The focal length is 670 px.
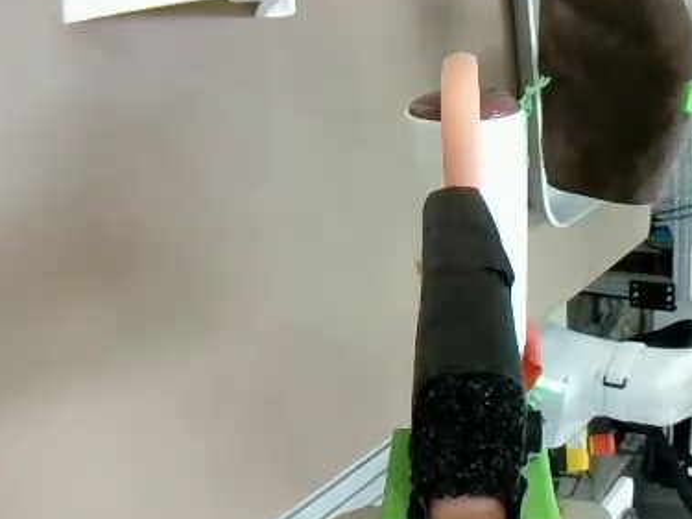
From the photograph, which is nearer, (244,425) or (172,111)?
(172,111)

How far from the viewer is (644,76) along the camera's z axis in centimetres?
41.4

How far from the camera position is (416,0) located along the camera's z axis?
497 millimetres

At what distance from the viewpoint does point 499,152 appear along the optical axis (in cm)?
19.3

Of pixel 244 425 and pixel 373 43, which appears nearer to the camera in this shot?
pixel 244 425

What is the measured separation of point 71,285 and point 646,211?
0.874m

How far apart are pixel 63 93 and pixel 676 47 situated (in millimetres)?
382

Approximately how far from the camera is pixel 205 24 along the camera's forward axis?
364 mm

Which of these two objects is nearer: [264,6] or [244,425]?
[264,6]

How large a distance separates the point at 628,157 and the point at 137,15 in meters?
0.335

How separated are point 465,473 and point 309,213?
0.350 m

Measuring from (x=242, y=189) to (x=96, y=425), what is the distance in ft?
0.533

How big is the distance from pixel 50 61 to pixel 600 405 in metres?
0.836

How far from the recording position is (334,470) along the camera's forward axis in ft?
1.612

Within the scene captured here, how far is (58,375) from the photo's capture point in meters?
0.324

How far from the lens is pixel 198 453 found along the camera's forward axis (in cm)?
39.8

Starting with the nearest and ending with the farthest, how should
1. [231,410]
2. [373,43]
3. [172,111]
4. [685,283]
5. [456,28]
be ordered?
1. [172,111]
2. [231,410]
3. [373,43]
4. [456,28]
5. [685,283]

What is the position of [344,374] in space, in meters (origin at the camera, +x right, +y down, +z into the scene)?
(-0.002, 0.084, 0.488)

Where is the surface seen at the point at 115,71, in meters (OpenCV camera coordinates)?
(-0.122, -0.097, 0.327)

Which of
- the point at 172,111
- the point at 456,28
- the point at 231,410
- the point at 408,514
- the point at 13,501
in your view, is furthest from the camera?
the point at 456,28

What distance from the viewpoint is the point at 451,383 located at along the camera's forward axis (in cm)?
10.1

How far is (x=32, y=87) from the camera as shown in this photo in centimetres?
29.6

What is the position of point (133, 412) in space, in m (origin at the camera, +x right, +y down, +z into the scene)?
(-0.121, 0.086, 0.361)
